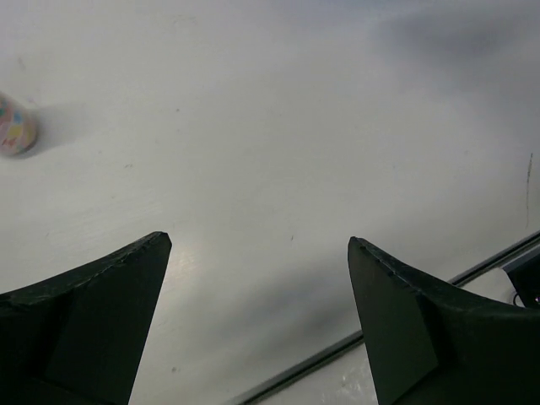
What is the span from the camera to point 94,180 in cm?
31.5

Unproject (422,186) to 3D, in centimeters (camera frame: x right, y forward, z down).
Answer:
(17.3, 37.5, -2.1)

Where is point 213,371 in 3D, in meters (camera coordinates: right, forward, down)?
(-0.051, 0.296, 0.149)

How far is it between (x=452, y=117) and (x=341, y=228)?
208 mm

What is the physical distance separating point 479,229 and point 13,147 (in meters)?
0.48

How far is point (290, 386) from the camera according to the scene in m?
0.30

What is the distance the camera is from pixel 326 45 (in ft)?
1.30

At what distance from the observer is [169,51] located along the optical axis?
36.0 cm

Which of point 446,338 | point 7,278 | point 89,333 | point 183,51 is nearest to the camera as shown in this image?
point 446,338

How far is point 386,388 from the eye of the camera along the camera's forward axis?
0.10 m

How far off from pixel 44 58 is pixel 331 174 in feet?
1.05

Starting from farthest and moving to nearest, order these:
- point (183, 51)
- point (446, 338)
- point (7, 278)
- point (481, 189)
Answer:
point (481, 189) > point (183, 51) > point (7, 278) > point (446, 338)

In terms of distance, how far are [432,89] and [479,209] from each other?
0.16m

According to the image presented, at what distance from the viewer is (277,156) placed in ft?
1.16

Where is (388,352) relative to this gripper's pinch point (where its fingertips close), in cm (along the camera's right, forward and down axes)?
(4.1, -5.1, 2.7)

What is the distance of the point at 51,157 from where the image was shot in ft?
1.03

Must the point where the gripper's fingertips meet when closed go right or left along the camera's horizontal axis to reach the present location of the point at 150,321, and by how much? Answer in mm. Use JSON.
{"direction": "left", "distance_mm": 42}

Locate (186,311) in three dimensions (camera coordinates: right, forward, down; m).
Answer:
(-0.077, 0.303, 0.097)

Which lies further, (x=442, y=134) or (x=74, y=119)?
(x=442, y=134)

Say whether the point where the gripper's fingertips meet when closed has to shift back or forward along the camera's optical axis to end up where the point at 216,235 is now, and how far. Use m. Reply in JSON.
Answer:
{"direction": "forward", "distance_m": 0.174}

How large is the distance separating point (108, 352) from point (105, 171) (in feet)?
0.85

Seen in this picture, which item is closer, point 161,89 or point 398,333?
point 398,333

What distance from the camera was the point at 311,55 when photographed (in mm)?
391

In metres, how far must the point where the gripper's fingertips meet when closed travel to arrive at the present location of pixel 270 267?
0.18

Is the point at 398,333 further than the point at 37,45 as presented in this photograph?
No

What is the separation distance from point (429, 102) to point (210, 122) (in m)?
0.27

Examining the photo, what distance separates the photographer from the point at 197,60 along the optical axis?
0.36 metres
